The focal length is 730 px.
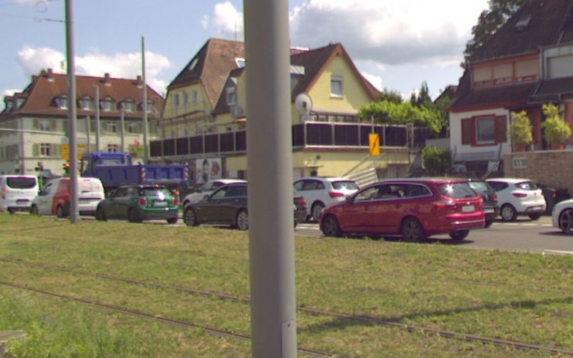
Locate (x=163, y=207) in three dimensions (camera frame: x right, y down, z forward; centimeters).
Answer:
(-432, 99, 2757)

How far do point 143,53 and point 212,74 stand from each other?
743 cm

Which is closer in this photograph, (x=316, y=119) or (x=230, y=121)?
(x=316, y=119)

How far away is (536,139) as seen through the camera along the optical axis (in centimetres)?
3346

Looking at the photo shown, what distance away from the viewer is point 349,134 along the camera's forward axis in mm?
39761

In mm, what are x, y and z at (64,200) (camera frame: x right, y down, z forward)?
(-9139, 871, 32585)

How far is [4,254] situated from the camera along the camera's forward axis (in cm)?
1889

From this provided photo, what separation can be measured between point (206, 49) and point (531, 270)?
2047 inches

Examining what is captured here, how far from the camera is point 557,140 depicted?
27.2 m

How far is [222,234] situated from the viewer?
2067cm

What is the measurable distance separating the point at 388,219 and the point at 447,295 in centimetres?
705

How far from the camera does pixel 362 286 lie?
11.1m

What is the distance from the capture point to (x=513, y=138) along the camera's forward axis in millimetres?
29230

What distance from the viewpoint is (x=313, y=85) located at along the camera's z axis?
155 feet

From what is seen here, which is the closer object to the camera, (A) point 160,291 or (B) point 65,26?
(A) point 160,291

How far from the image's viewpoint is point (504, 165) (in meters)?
29.4

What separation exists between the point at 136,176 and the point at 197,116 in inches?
885

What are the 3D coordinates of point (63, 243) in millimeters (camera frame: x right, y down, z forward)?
(-6117, 1775, 21738)

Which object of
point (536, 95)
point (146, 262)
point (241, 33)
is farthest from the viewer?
point (536, 95)

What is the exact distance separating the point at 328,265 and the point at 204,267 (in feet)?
7.74

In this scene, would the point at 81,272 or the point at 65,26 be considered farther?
the point at 65,26

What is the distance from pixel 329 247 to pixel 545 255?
5.28 m

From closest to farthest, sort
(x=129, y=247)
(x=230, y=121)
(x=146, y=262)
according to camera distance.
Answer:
(x=146, y=262)
(x=129, y=247)
(x=230, y=121)
